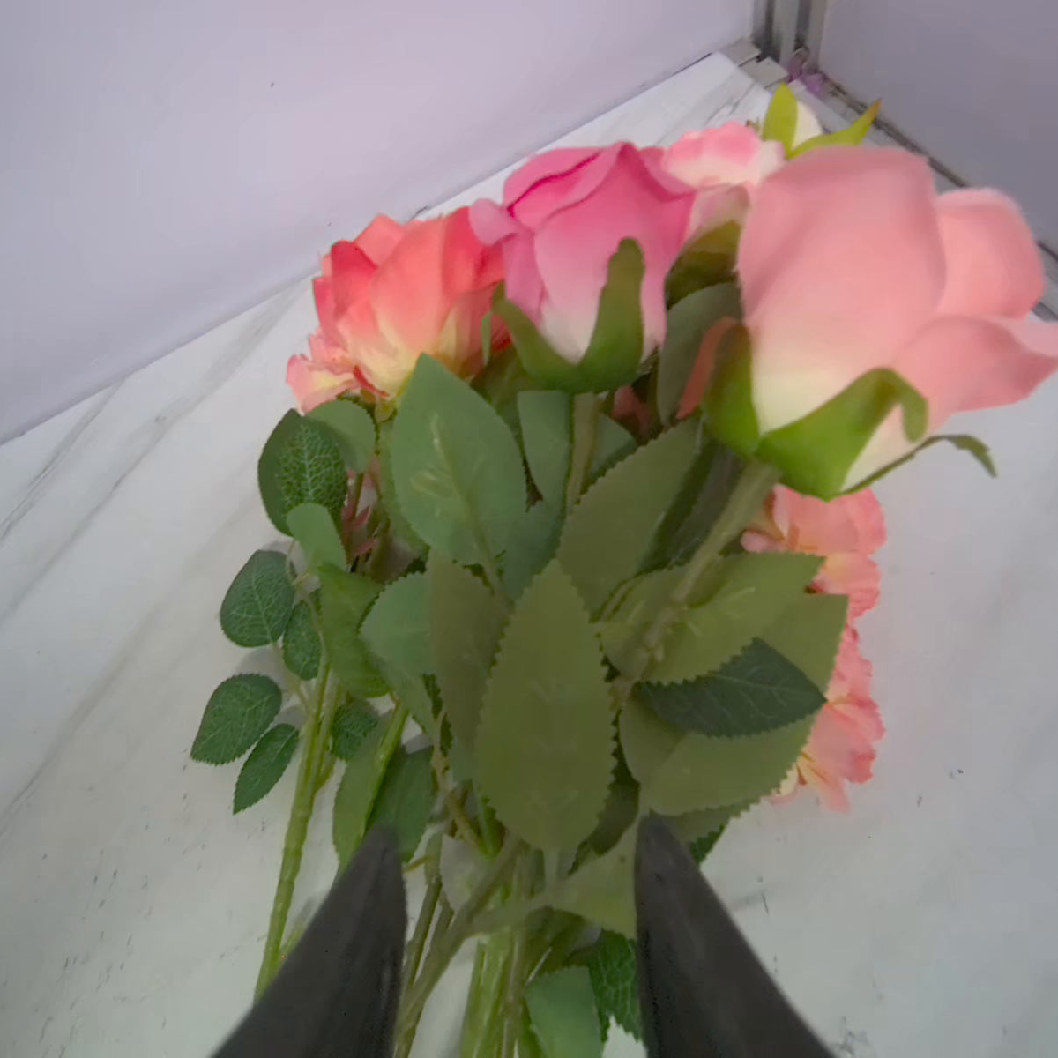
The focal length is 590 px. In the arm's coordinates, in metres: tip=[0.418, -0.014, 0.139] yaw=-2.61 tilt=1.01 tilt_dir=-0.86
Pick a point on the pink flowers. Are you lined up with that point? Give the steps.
Pink flowers: at (839, 274)
Where the gripper would land, going straight down: (574, 867)
Gap right in the image ≈ 0.071 m
Gap up in the image ≈ 0.097 m
Image right, in the arm's axes = (cos(yaw), sin(yaw)) = (cos(-2.61), sin(-2.61)) = (-0.862, -0.507)
Image up, in the arm's axes = (-sin(yaw), cos(yaw)) = (0.507, -0.862)
Move = gap right × image right + gap up × image up = 0.071 × (-0.862, -0.507) + 0.097 × (0.507, -0.862) = (-0.012, -0.120) m
Goal = tip + move = (0.418, -0.014) + (-0.012, -0.120) = (0.406, -0.134) m
Length of the move = √((-0.012)² + (-0.120)²) = 0.121 m
Lined up (within 0.02 m)? 0.121 ≥ 0.02, so no
